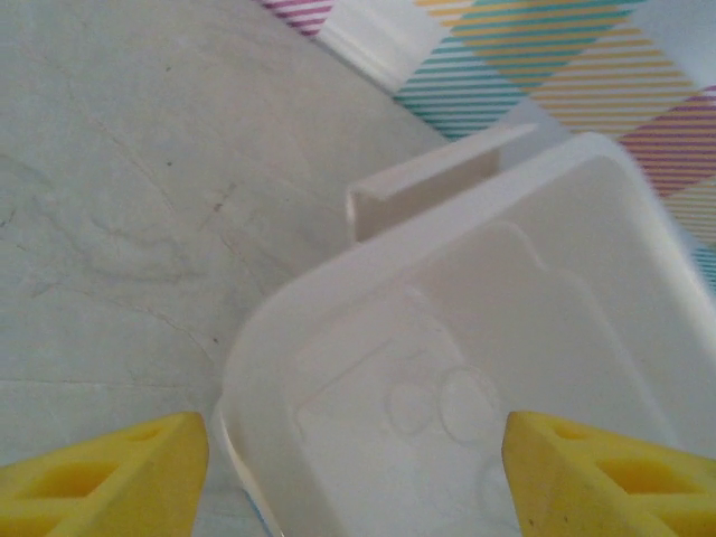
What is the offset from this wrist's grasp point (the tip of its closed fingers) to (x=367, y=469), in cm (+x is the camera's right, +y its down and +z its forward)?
(0.9, 9.3, 18.9)

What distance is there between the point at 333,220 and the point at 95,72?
185 mm

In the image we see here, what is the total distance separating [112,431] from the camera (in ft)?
0.75

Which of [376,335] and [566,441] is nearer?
[566,441]

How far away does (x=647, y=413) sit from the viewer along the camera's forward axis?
0.21 m

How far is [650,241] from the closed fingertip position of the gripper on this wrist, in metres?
0.17

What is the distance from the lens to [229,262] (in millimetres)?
286

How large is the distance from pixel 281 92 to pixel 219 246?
144mm

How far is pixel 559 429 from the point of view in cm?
8.0

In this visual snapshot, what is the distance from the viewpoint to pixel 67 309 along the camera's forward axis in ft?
0.77

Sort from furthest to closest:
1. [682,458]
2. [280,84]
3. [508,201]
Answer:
[280,84]
[508,201]
[682,458]

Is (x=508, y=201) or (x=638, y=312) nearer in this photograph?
(x=508, y=201)

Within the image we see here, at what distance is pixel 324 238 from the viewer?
32.6cm

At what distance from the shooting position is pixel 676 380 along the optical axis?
198 millimetres

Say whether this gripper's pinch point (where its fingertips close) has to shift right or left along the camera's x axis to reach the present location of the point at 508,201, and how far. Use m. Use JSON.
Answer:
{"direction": "right", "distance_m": 0.058}

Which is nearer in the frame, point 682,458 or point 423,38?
point 682,458

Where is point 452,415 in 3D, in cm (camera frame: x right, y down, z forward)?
(7.1, 10.3, 31.0)

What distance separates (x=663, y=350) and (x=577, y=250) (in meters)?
0.06

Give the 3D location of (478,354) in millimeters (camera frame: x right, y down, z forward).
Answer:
(86, 57, 298)

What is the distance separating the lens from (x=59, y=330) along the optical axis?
0.754ft

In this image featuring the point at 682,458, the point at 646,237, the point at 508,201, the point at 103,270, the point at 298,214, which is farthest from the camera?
the point at 298,214

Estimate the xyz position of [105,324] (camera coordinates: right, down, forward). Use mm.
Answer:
(-136, 30, 241)

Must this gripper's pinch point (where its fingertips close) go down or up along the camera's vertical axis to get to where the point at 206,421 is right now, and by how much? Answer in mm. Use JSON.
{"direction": "down", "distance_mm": 51}

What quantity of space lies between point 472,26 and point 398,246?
28.4cm

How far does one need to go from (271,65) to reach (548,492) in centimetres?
35.8

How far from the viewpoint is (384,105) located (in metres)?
0.40

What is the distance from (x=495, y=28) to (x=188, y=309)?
30.4 centimetres
